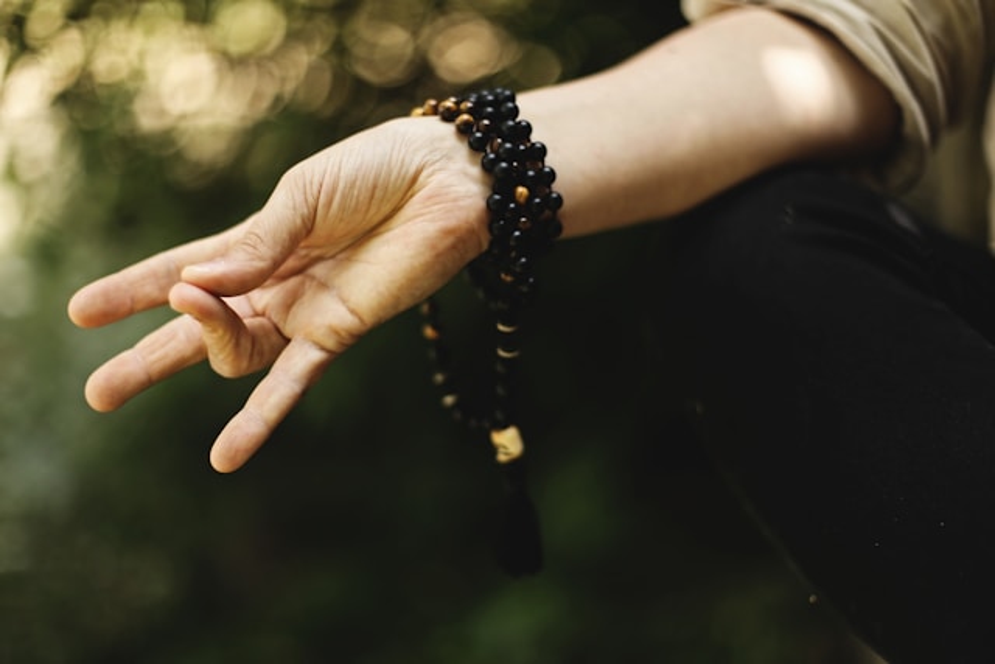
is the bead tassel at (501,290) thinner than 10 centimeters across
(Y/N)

Y

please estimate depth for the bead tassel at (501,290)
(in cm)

60.1

